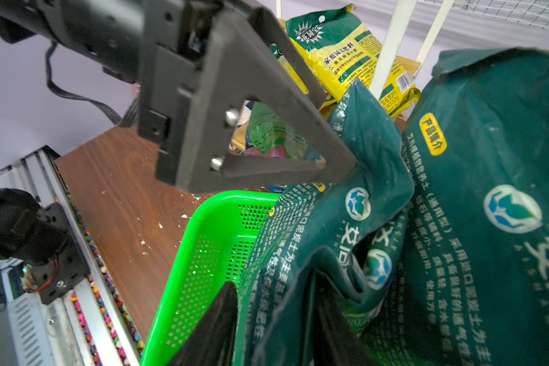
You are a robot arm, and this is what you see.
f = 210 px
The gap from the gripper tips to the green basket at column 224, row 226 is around 11.1 inches.
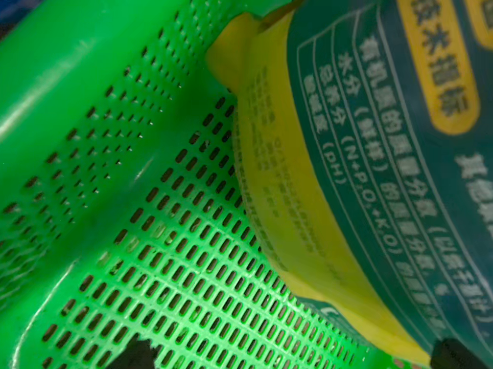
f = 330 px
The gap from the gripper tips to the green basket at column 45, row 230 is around 3.6 inches.
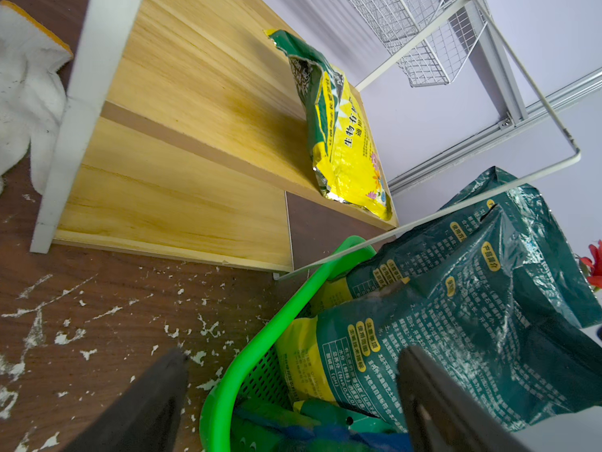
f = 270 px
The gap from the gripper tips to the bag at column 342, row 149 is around 6.0 inches.
